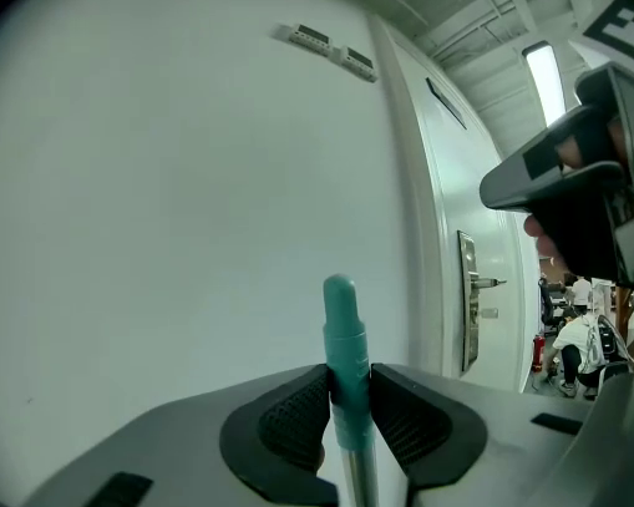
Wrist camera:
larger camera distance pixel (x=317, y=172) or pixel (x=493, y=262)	pixel (x=493, y=262)
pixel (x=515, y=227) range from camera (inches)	32
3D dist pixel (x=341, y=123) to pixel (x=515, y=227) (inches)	53
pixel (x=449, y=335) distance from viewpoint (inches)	10
